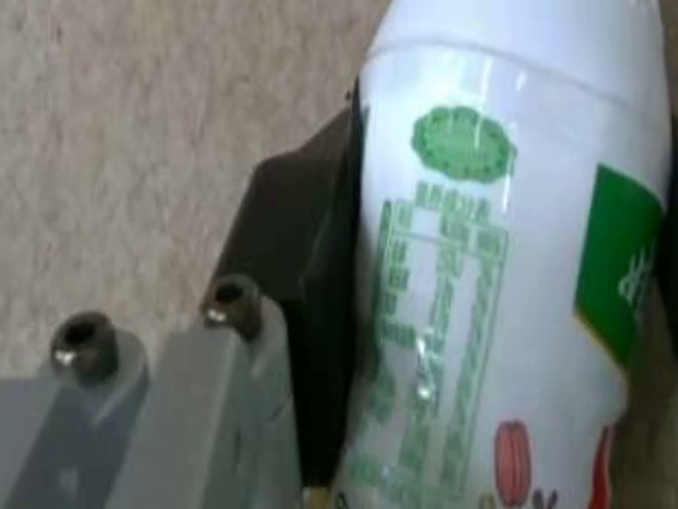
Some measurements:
camera distance: point [605, 218] less than point [15, 312]? Yes or no?
=> yes
What's the distance between the small white bottle seen at [511, 129] and point [47, 407] (cm)?
=> ~5.9 cm
What's the camera's distance to the small white bottle seen at [511, 129] (cm)?
=> ~9.2 cm
